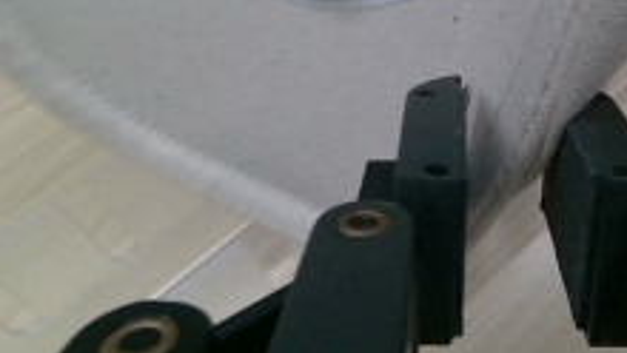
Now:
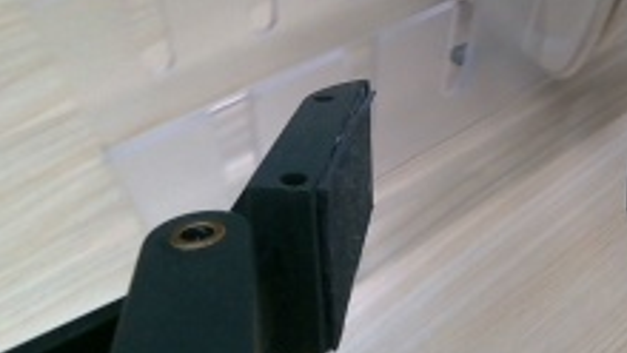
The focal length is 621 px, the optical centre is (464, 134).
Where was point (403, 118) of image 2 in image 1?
hidden
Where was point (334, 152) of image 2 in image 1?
on the gripper
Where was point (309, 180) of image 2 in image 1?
on the gripper
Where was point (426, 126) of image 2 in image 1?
hidden
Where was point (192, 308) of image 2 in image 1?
on the gripper
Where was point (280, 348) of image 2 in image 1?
on the gripper
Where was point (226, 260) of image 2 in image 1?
on the gripper
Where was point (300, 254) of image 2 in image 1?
on the gripper
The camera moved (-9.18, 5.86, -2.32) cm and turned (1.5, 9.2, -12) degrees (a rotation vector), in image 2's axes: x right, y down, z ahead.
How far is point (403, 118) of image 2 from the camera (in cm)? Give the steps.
In image 1: hidden, so can't triangulate
Depth ≈ 20.8 cm
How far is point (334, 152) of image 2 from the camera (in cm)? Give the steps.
In image 1: it moves with the camera, so can't triangulate
Depth ≈ 8.8 cm
